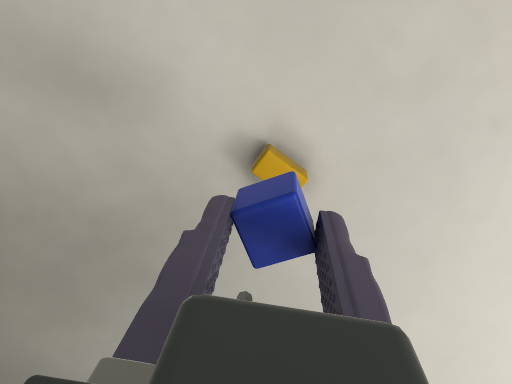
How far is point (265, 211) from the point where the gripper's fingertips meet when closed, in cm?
2.1

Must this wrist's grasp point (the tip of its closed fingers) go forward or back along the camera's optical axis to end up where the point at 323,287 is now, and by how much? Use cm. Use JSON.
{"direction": "back", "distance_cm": 4.2}

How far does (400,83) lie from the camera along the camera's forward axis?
23.2cm

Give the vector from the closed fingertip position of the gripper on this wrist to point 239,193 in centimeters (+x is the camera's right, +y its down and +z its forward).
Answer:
(-1.6, -1.2, 0.1)

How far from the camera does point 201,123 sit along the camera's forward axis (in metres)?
0.251

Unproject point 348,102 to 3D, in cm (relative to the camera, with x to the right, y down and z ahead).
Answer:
(6.1, -5.9, 23.9)

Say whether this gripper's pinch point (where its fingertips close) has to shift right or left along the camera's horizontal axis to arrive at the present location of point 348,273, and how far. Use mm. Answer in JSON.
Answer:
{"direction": "right", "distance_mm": 21}

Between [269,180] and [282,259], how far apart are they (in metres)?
0.038

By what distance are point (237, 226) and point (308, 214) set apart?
35mm

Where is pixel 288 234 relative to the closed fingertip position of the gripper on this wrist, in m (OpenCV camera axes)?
(0.005, 0.005, -0.016)

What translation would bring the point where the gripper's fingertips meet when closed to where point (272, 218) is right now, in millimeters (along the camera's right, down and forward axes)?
(-2, -2, -19)

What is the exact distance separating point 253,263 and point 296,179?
0.139 feet

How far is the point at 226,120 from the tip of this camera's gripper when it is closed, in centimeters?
10.6

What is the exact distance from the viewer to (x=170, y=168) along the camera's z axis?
0.870 ft

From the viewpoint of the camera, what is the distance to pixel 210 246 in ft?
0.402

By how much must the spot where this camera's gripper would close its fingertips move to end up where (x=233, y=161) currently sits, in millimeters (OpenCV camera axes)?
(-25, -35, 91)

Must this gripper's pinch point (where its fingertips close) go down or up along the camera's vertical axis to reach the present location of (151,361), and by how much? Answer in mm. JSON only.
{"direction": "down", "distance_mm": 23}

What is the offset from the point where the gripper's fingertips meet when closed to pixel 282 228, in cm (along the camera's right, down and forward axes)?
(0.2, 0.2, -1.7)

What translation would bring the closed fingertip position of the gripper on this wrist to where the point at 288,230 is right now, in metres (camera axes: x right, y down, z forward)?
(0.005, 0.003, -0.017)

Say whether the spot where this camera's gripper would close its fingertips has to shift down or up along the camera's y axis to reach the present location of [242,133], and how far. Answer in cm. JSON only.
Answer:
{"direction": "up", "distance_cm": 5.4}
